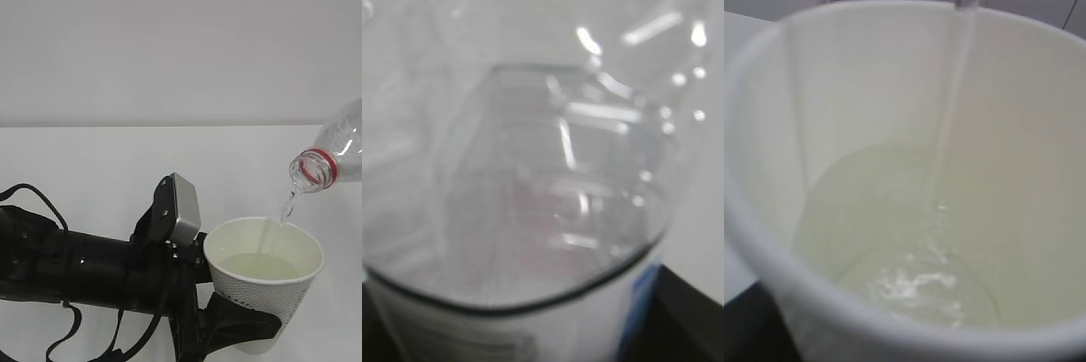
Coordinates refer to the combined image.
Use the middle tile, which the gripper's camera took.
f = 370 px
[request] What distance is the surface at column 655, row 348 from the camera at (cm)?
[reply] 7.9
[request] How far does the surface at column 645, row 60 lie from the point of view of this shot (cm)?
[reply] 30.7
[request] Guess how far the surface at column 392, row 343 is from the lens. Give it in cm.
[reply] 7.6
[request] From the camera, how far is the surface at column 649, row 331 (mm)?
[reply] 83
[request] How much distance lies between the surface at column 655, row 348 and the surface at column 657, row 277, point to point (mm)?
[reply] 17
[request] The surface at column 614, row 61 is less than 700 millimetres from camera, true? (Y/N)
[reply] Y.
